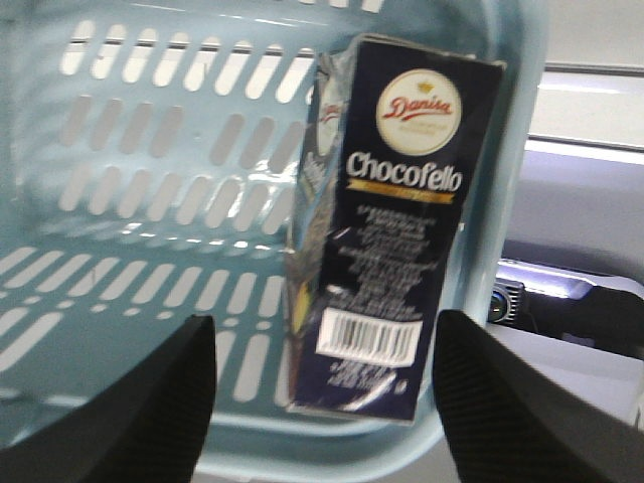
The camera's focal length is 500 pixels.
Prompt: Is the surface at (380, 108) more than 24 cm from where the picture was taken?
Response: nope

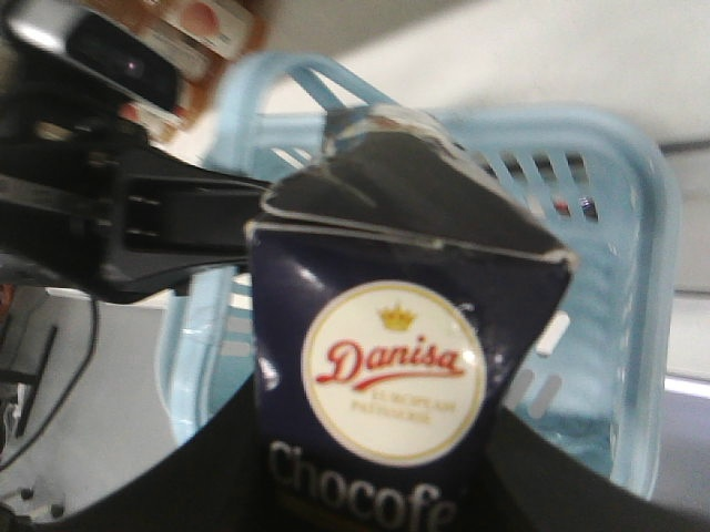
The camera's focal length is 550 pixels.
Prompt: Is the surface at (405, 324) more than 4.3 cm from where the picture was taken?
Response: yep

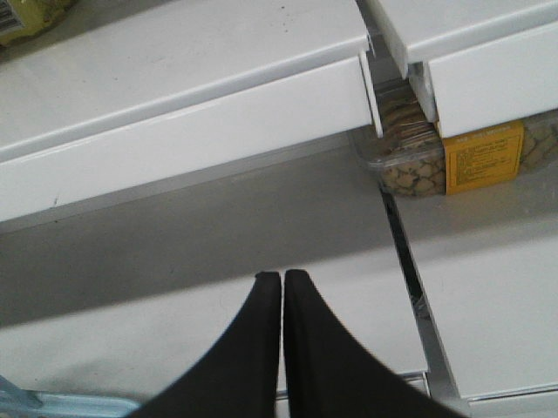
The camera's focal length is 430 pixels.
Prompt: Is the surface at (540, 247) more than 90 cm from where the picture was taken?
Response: nope

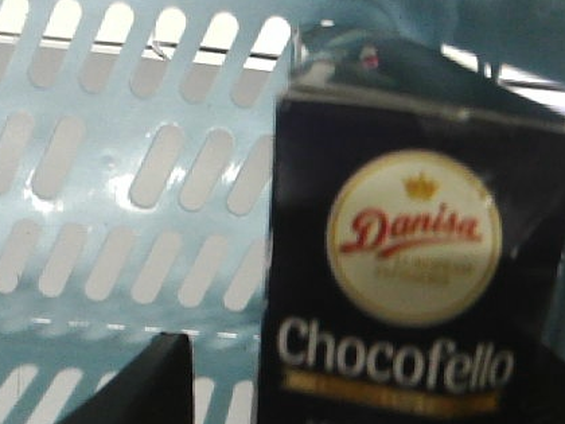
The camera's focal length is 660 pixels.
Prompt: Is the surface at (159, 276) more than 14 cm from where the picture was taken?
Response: yep

